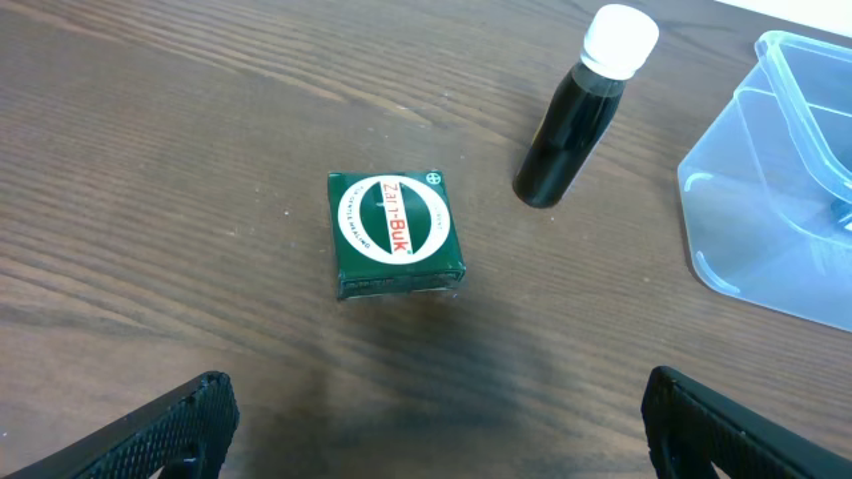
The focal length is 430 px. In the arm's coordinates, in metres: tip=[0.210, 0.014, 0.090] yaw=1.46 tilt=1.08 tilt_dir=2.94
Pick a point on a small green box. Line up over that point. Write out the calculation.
Small green box: at (397, 250)
Where the gripper would land: (380, 463)
Offset right in the picture ~ -0.001 m
Offset up in the picture ~ 0.087 m
Picture right, in the arm's axes = (cos(yaw), sin(yaw)) = (cos(1.46), sin(1.46)) = (0.111, 0.994)
Picture up, in the arm's axes = (-sin(yaw), cos(yaw)) = (-0.994, 0.111)
Move = offset right * picture right + offset up * picture up = -0.001 * (0.111, 0.994) + 0.087 * (-0.994, 0.111) = (-0.087, 0.009) m
Goal = tip + move = (0.210, 0.014) + (-0.087, 0.009) = (0.123, 0.023) m
Length of the move = sqrt((-0.087)**2 + 0.009**2) = 0.087 m
Lined up to begin with (within 0.02 m)? 0.087 >= 0.02, so no
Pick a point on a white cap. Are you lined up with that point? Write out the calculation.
White cap: at (622, 33)
Where the gripper would land: (380, 463)
Offset right in the picture ~ 0.087 m
Offset up in the picture ~ 0.162 m
Picture right, in the arm's axes = (cos(yaw), sin(yaw)) = (cos(1.46), sin(1.46)) = (0.111, 0.994)
Picture up, in the arm's axes = (-sin(yaw), cos(yaw)) = (-0.994, 0.111)
Move = offset right * picture right + offset up * picture up = 0.087 * (0.111, 0.994) + 0.162 * (-0.994, 0.111) = (-0.151, 0.104) m
Goal = tip + move = (0.210, 0.014) + (-0.151, 0.104) = (0.059, 0.118) m
Length of the move = sqrt((-0.151)**2 + 0.104**2) = 0.183 m
Lined up (within 0.02 m)? 0.183 >= 0.02, so no
